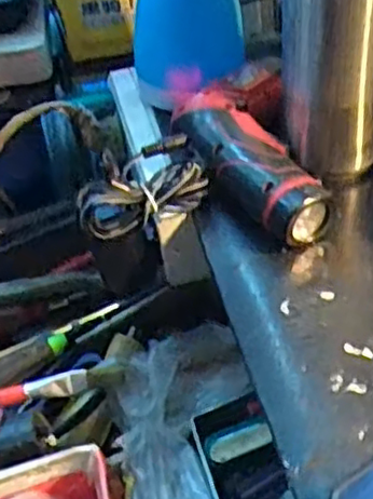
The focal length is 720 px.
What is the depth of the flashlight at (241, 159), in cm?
45.6
